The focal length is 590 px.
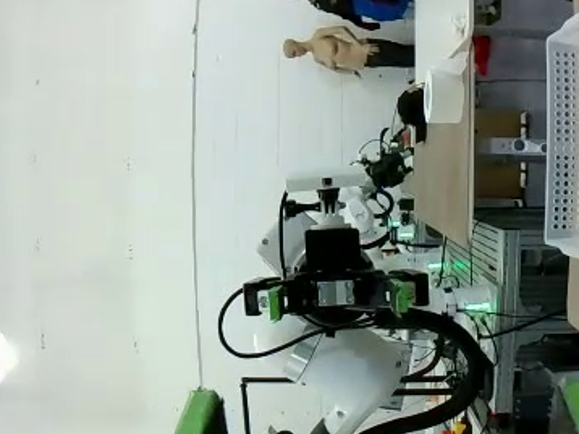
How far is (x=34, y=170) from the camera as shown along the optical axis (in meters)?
4.90

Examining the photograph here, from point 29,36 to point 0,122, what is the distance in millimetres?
802

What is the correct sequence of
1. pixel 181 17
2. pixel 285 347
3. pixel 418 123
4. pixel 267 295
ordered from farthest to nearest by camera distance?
1. pixel 181 17
2. pixel 418 123
3. pixel 285 347
4. pixel 267 295

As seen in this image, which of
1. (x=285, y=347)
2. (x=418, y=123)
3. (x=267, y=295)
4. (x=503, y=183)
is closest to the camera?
(x=267, y=295)

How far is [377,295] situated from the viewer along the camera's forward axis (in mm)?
479

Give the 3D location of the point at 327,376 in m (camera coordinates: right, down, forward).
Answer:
(0.039, 0.172, 0.618)

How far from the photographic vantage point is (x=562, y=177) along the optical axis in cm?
72.1

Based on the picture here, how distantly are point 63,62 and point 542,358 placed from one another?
4485mm

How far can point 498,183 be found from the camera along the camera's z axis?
3125 millimetres

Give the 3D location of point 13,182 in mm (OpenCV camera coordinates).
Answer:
(-2506, -329, 4912)

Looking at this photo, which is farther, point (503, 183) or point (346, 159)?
point (346, 159)

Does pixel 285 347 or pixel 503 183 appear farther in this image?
pixel 503 183

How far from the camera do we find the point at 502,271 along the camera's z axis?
63.82 inches

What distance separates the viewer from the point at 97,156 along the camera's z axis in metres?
4.90

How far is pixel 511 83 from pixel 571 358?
7.188 feet

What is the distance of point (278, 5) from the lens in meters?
4.73

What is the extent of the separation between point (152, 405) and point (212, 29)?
11.033ft

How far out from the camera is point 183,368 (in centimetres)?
511.0

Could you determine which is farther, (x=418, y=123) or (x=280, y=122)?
(x=280, y=122)

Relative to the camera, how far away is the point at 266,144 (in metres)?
4.89

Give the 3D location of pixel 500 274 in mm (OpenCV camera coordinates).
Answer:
(618, 168, 1638)

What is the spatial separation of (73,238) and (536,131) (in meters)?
3.86

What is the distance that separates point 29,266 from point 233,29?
274.9 cm
